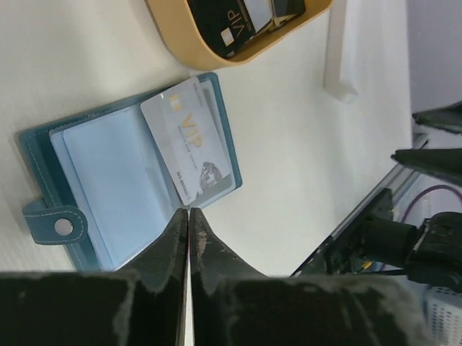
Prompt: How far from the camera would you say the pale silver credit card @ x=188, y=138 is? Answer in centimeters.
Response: 24.2 centimeters, roughly.

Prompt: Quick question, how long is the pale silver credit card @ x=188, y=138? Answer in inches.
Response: Probably 3.7 inches.

